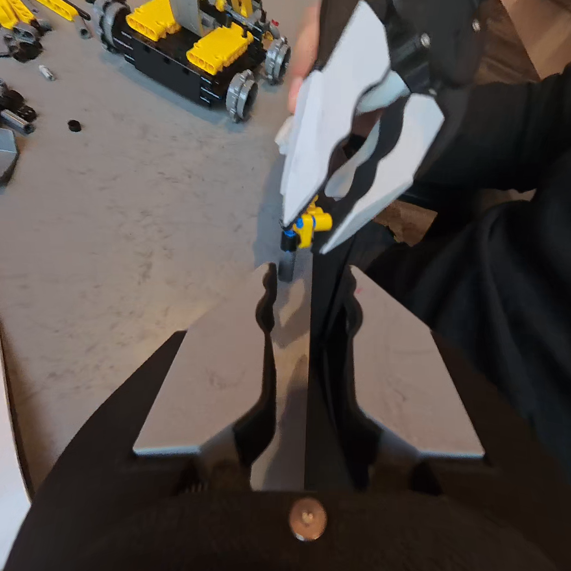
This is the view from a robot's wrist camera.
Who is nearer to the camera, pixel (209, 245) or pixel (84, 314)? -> pixel (84, 314)
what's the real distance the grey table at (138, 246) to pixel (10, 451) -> 12.1 centimetres
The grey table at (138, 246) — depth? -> 21.3 centimetres
